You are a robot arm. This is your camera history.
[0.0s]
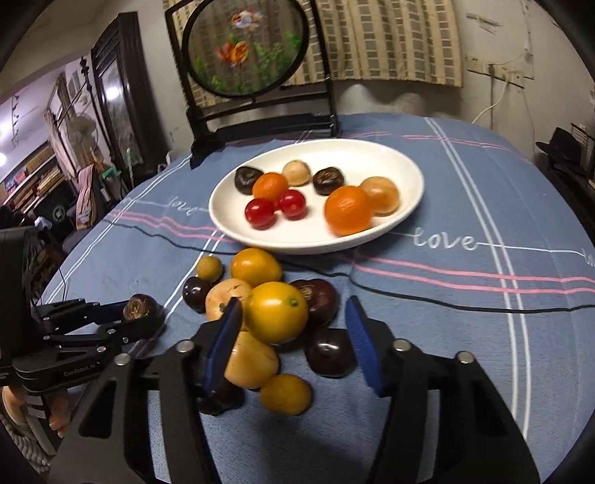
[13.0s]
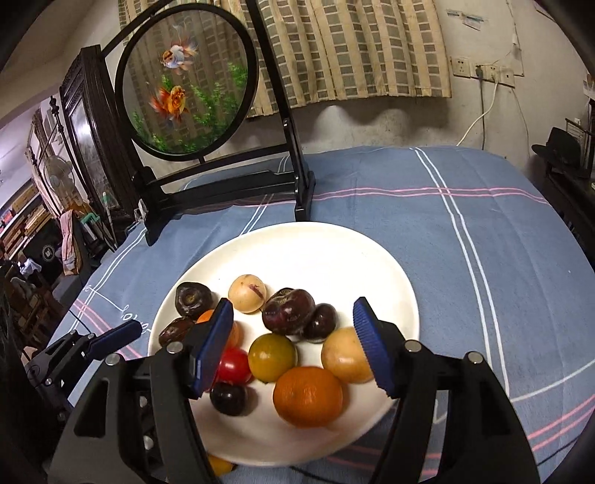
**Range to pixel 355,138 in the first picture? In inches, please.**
The depth is 16.1 inches.

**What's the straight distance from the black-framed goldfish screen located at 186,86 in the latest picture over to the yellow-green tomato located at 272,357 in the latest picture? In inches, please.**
~15.6 inches

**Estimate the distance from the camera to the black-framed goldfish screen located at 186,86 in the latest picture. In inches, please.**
Close to 11.0 inches.

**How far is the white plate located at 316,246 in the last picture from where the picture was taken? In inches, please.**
The white plate located at 316,246 in the last picture sits about 10.1 inches away.

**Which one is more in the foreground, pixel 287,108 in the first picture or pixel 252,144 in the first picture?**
Pixel 252,144 in the first picture, I think.

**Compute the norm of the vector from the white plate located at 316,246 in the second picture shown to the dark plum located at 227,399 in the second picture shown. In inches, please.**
I get 7.1 inches.

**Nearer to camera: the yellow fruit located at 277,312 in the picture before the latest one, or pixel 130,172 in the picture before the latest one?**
The yellow fruit located at 277,312 in the picture before the latest one, by the look of it.

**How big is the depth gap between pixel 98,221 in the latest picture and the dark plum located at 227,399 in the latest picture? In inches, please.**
About 46.5 inches further away.

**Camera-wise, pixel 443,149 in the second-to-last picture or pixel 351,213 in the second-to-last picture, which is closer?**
Pixel 351,213 in the second-to-last picture, by the look of it.

